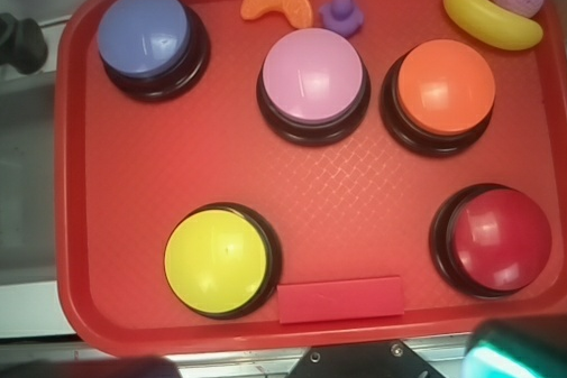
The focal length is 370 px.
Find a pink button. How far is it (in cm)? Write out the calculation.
Pixel: (312, 76)
Opposite edges: (265, 60), (362, 96)
Size in the image = √((362 − 265)² + (96 − 60)²) = 103 px
Real size ≈ 7.3 cm
Distance from the camera = focal length × real size ÷ size in the image = 370 × 7.3 ÷ 103 = 26.2 cm
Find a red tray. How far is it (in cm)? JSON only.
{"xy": [103, 194], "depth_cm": 28.1}
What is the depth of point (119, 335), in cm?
27.0
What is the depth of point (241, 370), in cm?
28.8
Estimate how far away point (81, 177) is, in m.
0.28
